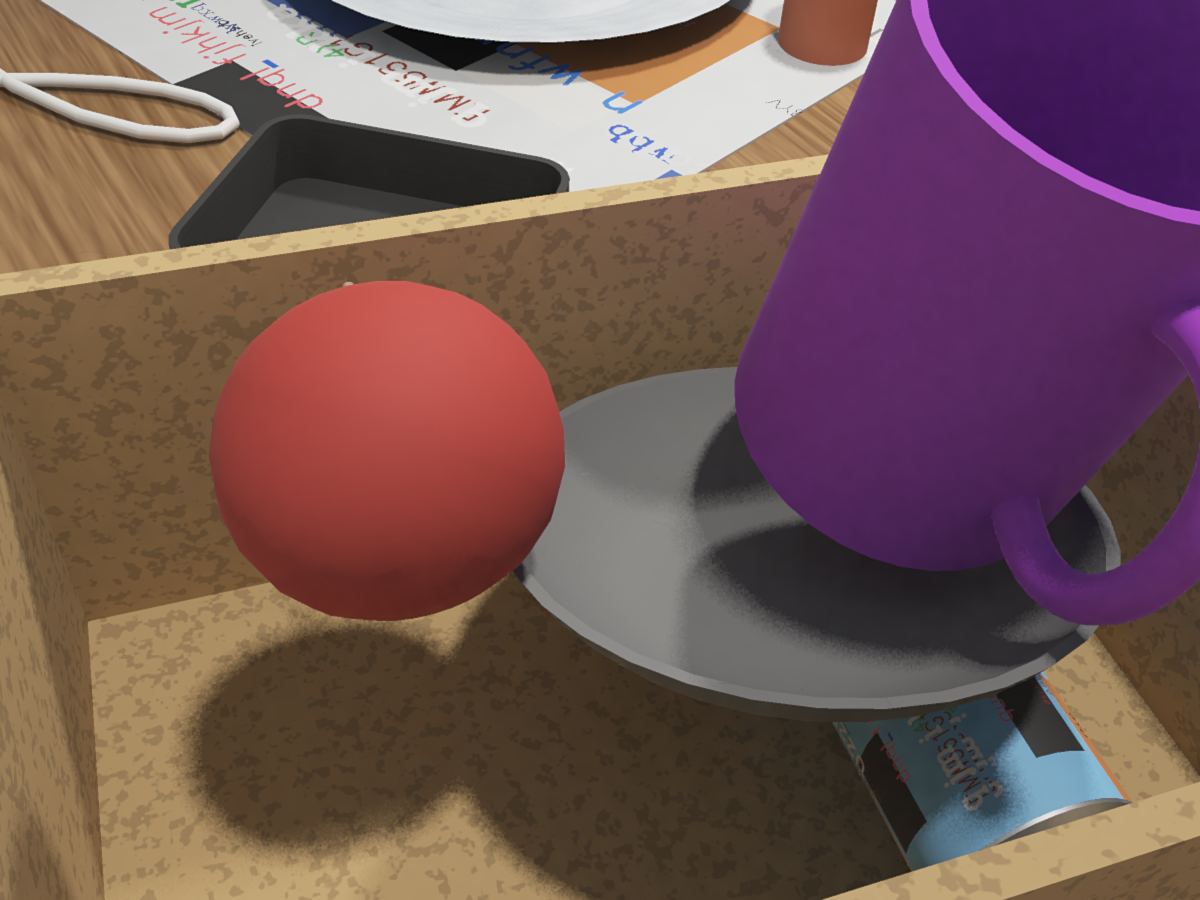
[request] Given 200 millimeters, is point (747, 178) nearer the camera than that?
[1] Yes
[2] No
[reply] 2
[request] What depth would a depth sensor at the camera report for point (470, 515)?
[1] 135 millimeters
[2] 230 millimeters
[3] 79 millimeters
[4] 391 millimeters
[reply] 2
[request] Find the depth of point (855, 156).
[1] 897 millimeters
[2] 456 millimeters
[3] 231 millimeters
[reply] 3
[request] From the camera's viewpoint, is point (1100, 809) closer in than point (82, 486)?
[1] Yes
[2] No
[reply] 1
